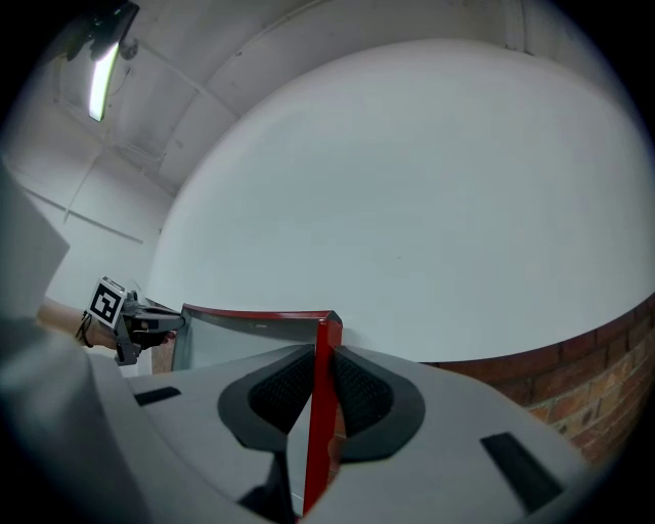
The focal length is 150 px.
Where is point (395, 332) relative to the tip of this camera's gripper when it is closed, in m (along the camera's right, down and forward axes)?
(0.062, 0.003, 0.006)

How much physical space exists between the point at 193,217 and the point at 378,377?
0.79m

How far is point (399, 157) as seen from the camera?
157mm

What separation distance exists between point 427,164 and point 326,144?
0.557 ft

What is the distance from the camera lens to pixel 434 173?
0.13m

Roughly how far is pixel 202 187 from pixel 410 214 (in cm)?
96.4

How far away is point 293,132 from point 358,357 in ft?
1.49

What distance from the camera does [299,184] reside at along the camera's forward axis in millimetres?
223

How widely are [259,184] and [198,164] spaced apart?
2075mm

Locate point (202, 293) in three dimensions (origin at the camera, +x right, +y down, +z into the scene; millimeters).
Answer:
(-276, 66, 283)

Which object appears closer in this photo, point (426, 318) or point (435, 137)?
point (426, 318)

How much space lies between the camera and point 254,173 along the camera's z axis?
1.065 feet

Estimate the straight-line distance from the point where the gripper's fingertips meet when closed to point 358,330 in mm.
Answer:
39

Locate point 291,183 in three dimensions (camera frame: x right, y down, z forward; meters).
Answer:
(-0.060, -0.130, 0.234)

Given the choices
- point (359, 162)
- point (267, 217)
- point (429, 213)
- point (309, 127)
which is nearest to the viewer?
point (429, 213)

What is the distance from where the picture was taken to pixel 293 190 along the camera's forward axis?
0.737 ft

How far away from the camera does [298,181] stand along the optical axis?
22.7 centimetres

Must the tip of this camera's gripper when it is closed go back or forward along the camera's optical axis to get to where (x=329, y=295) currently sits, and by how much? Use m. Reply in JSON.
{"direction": "forward", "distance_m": 0.042}

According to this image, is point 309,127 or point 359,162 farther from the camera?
point 309,127

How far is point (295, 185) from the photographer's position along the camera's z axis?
8.92 inches

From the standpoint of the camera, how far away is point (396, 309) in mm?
118

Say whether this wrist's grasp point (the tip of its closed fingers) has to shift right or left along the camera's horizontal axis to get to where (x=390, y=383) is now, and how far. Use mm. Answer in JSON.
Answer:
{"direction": "right", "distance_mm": 34}

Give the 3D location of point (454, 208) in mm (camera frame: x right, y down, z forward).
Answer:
(118, -51, 115)

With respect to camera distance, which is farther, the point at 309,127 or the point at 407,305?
the point at 309,127

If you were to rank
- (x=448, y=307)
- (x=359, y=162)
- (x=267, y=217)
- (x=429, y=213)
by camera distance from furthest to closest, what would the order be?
(x=267, y=217)
(x=359, y=162)
(x=429, y=213)
(x=448, y=307)

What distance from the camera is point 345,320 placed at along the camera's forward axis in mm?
133

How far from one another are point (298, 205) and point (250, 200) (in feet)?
0.49
